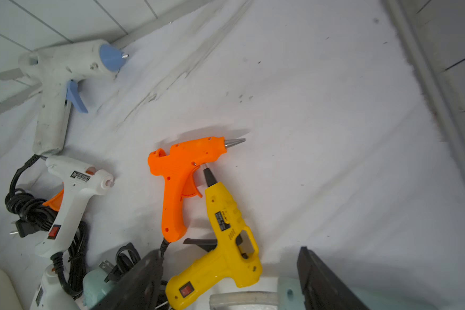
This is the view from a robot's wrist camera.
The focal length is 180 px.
Operator: Is the gap between the fingertips and the white glue gun at (60, 65) smaller than 0.8 m? Answer yes or no.
Robot: yes
Operator: What's the left-right separation from the fingertips to the orange trigger at (189, 192)?
Robot: left by 0.054 m
Operator: What distance lies between the yellow glue gun at (226, 261) and the tips of the gripper?
Robot: 0.112 m
Operator: gripper pushed 0.18 m where it points... still short of the orange trigger at (189, 192)? Answer yes or no.
Robot: no
